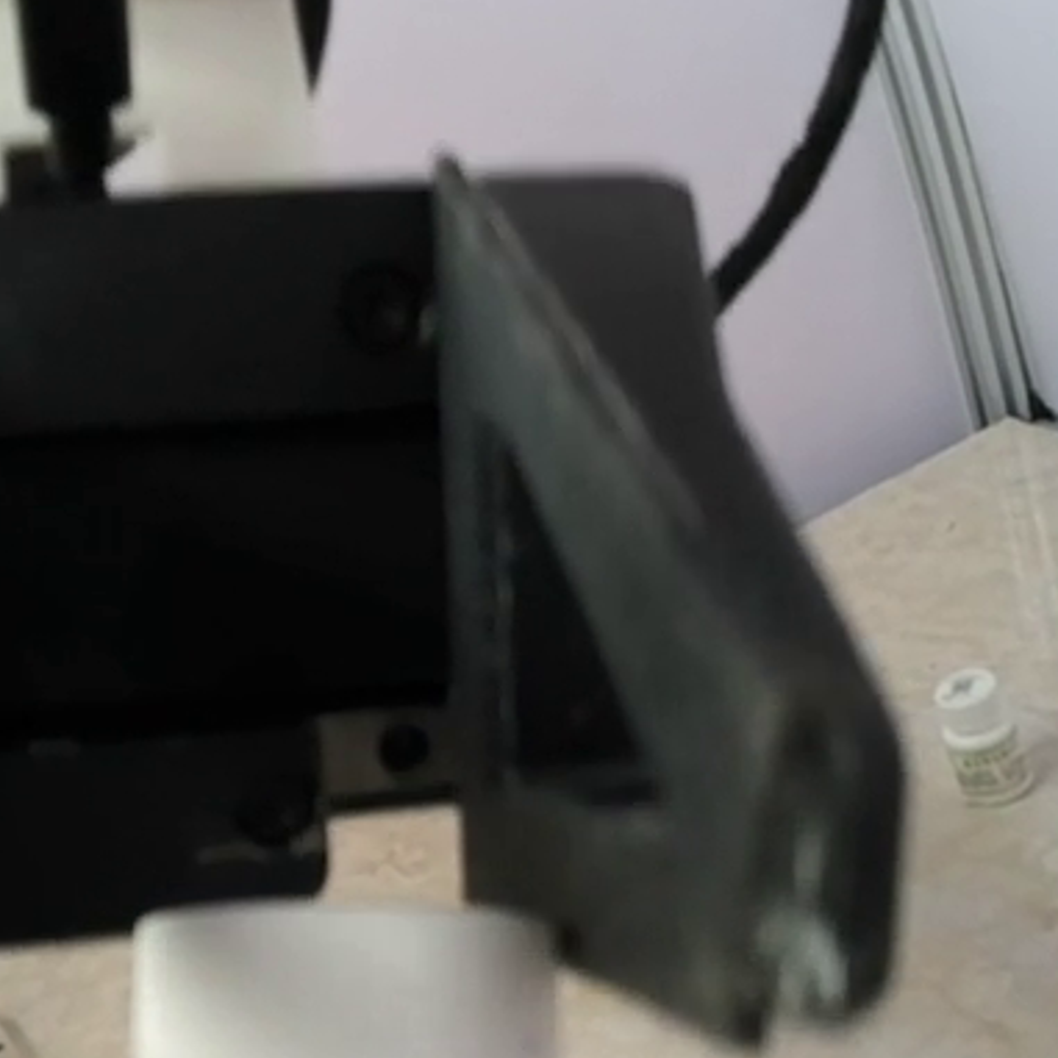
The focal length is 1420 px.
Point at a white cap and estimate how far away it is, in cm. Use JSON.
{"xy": [273, 1009], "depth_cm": 8.1}
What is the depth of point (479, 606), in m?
0.116
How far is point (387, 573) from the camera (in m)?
0.129
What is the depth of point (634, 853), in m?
0.081
